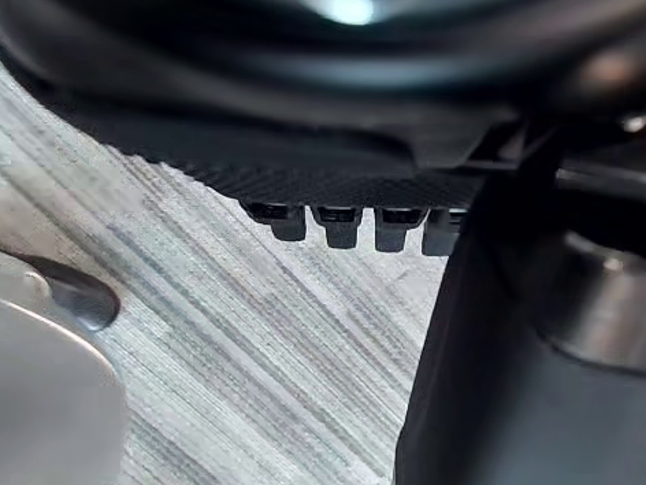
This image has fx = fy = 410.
farther from lens, point (453, 336) or point (129, 199): point (129, 199)
depth to point (221, 315): 0.536 m
camera-to-point (177, 236) distance: 0.542 m
camera depth of point (74, 159): 0.535 m
Distance (point (322, 269), point (74, 159)): 0.315 m
point (322, 269) camera depth: 0.567 m
point (357, 440) range from camera: 0.535 m
point-to-point distance point (177, 236)–point (357, 440): 0.360 m
